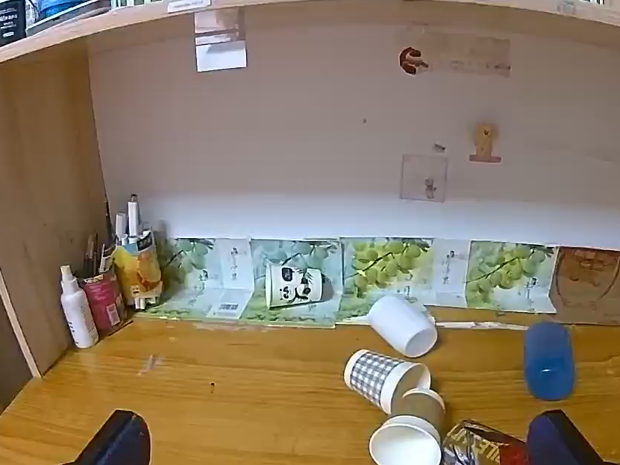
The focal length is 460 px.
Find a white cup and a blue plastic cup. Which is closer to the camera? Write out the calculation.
White cup: pixel (397, 321), depth ~ 61.6 cm
Blue plastic cup: pixel (546, 342), depth ~ 54.9 cm
Depths: 54.9 < 61.6
Closer: blue plastic cup
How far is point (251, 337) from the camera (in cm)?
67.0
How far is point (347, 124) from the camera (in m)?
0.654
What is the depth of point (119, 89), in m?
0.655
